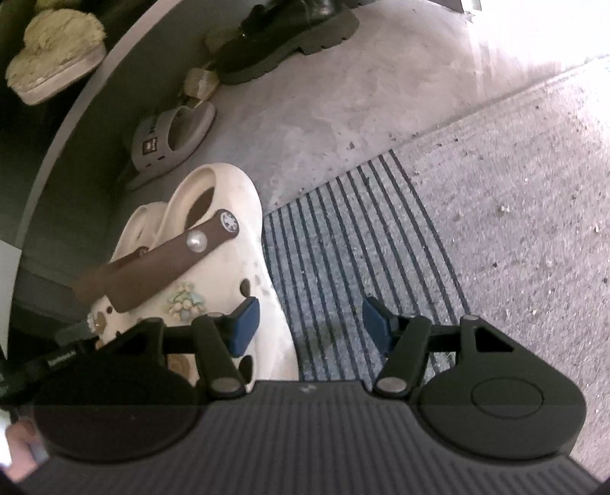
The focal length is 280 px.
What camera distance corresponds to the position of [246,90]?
1.174ft

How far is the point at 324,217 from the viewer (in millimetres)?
202

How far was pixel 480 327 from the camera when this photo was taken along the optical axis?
0.259 ft

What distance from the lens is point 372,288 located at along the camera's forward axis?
0.165 meters

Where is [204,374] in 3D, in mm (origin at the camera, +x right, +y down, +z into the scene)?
(-26, 32, 61)

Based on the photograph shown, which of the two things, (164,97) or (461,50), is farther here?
(164,97)

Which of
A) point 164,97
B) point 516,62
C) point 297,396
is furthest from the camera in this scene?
point 164,97

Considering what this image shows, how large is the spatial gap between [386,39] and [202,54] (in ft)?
1.253

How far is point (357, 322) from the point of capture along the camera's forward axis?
0.533ft

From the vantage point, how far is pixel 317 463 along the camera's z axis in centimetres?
3.6

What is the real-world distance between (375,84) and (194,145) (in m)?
0.260

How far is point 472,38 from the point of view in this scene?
0.189m

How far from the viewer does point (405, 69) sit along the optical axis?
0.217 meters

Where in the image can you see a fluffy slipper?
[53, 50]

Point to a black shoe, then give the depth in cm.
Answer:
(282, 41), 31.6 cm

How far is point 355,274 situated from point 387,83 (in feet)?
0.576

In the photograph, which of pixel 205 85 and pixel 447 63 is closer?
pixel 447 63

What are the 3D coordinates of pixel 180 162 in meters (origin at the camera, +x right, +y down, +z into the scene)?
(-0.189, -0.117, 0.368)

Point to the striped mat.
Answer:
(343, 236)

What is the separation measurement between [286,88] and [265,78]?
0.074m
